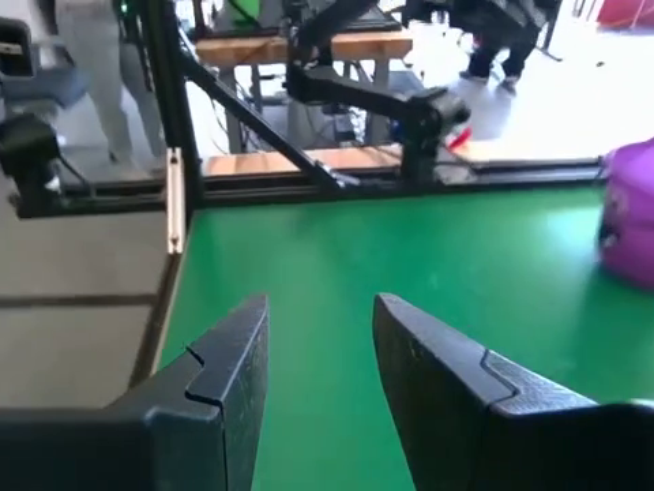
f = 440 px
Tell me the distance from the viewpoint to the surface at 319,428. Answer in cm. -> about 39.9 cm
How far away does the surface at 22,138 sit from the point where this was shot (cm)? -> about 59.1 cm
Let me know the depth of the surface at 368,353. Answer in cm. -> about 46.9 cm
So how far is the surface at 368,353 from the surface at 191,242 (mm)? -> about 304 mm
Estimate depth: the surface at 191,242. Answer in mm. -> about 621 mm
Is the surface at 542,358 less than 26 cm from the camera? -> no
